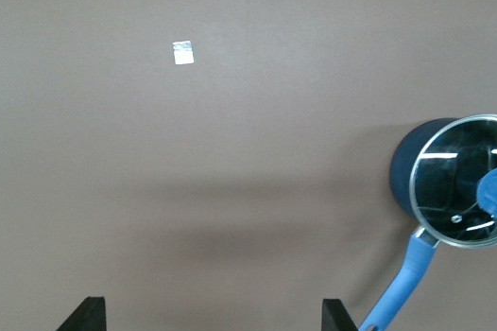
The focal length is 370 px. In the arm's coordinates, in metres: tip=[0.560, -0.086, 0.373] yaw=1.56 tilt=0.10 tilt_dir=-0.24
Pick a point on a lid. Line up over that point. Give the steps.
Lid: at (473, 172)
Going straight down, the gripper lands at: (237, 161)
Error right in the image ≈ 0.296 m
Error up in the image ≈ -0.005 m
Image right, in the arm's axes = (cos(yaw), sin(yaw)) = (cos(1.56), sin(1.56)) = (0.011, 1.000)
Image up, in the arm's axes = (-sin(yaw), cos(yaw)) = (-1.000, 0.011)
Move = error right · image right + error up · image up = 0.296 · (0.011, 1.000) + (-0.005) · (-1.000, 0.011) = (0.008, 0.296) m
Target = tip + move = (0.560, -0.086) + (0.008, 0.296) = (0.568, 0.210) m
Length of the move = √(0.008² + 0.296²) = 0.296 m
Lined up before the move (within 0.02 m)? 0.296 ≥ 0.02, so no
